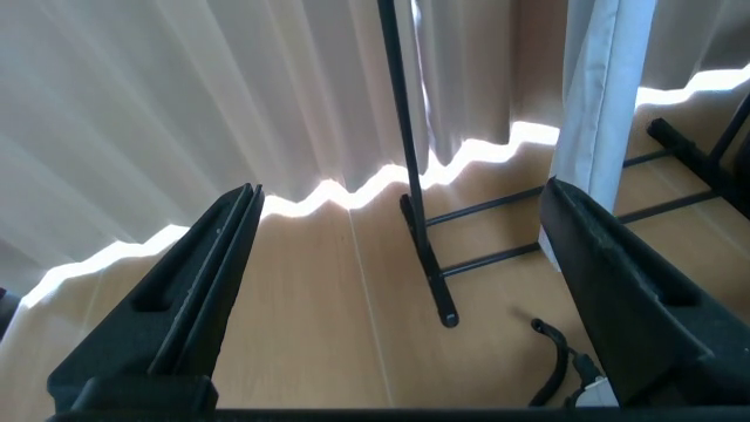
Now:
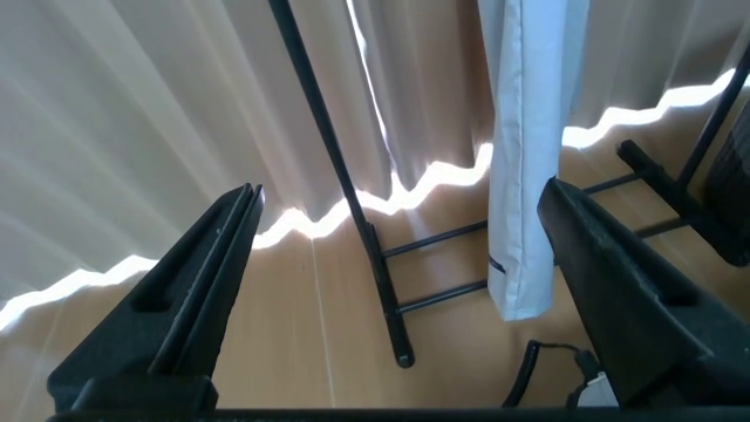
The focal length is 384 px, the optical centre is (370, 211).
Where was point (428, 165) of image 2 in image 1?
[463, 142]
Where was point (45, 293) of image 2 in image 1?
[83, 265]
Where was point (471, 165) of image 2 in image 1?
[505, 142]
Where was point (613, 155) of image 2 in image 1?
[643, 132]
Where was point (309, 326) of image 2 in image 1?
[352, 292]
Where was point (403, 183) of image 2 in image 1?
[440, 158]
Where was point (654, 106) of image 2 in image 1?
[682, 87]
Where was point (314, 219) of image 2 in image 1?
[351, 190]
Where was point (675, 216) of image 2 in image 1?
[707, 188]
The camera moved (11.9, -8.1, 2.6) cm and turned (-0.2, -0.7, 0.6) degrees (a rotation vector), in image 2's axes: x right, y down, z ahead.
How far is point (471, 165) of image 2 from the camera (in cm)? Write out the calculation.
Same point in image 1: (505, 142)
Lens distortion: small
Without the rotation = (505, 142) rotated by (0.2, 0.7, -0.6) degrees = (510, 139)
Parallax in x = 510 - 471 = 39 px
Pixels from centre = 510 - 370 = 140 px
Depth = (focal length * move right - pixels from centre * move ahead) / parallax = (384 * 11.9 - 140 * 2.6) / 39 = (4569.6 - 364) / 39 = 4205.6 / 39 = 107.8 cm
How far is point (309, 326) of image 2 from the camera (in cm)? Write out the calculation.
Same point in image 1: (352, 292)
Lens distortion: small
Without the rotation = (352, 292) rotated by (0.2, 0.7, -0.6) degrees = (358, 291)
Parallax in x = 358 - 309 = 49 px
Pixels from centre = 358 - 370 = -12 px
Depth = (focal length * move right - pixels from centre * move ahead) / parallax = (384 * 11.9 - (-12) * 2.6) / 49 = (4569.6 - (-31.2)) / 49 = 4600.8 / 49 = 93.9 cm
